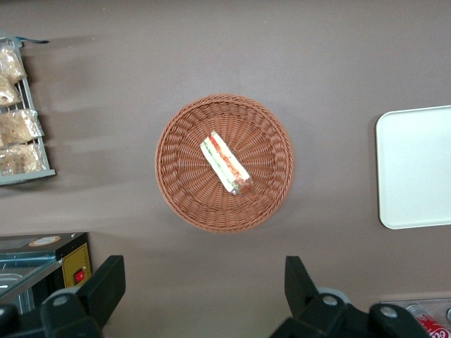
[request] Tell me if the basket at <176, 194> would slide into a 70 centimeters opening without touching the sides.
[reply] Yes.
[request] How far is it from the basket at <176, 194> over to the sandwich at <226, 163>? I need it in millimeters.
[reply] 145 millimeters.
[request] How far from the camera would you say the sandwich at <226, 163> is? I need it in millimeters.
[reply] 547 millimeters.
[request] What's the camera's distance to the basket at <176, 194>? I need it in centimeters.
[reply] 60.9 centimeters.
